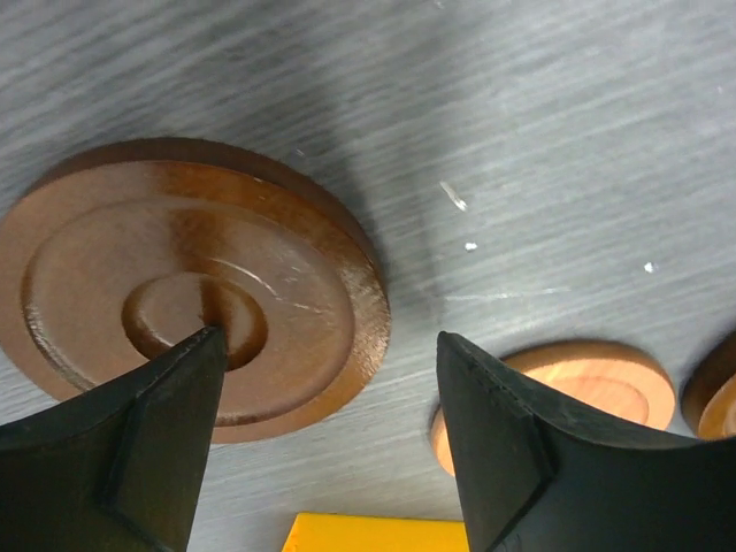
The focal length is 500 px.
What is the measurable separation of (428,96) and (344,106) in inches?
0.73

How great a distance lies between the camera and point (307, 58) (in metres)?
0.102

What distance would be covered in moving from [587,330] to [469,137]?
8.6cm

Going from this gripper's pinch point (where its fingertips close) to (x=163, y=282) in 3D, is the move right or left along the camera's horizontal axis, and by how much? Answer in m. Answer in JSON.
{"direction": "left", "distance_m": 0.042}

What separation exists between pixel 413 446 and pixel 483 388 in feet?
0.371

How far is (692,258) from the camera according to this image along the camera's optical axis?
0.150 meters

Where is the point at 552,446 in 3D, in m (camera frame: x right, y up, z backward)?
(0.026, -0.024, -0.071)

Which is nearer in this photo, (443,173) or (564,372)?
(443,173)

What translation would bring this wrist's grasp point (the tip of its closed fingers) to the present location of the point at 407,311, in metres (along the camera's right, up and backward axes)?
(0.024, 0.008, -0.004)

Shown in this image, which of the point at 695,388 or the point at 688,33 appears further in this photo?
the point at 695,388

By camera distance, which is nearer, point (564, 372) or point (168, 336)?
point (168, 336)

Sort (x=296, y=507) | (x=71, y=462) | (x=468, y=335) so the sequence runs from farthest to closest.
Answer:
(x=296, y=507) > (x=468, y=335) > (x=71, y=462)

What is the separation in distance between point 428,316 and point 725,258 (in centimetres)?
8.8

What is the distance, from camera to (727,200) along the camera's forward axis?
5.43 inches

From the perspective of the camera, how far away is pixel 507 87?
0.111m

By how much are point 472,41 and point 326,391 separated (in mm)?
105

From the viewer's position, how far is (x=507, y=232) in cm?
13.8

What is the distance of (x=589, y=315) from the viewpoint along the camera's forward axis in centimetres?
16.3

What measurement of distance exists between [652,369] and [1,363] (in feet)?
0.710

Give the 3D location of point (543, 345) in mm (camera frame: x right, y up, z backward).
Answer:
(59, -23, -170)

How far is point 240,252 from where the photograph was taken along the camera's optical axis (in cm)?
12.3

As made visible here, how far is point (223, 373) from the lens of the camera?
0.144 metres

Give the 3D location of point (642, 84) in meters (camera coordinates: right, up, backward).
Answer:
(0.061, 0.043, -0.114)

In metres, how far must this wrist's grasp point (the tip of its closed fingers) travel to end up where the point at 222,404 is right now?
0.042

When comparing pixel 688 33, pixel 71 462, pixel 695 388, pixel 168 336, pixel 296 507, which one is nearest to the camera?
pixel 71 462

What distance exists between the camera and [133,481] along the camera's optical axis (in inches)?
3.21

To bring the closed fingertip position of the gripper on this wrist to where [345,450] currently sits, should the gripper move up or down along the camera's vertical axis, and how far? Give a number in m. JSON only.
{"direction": "down", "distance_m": 0.053}
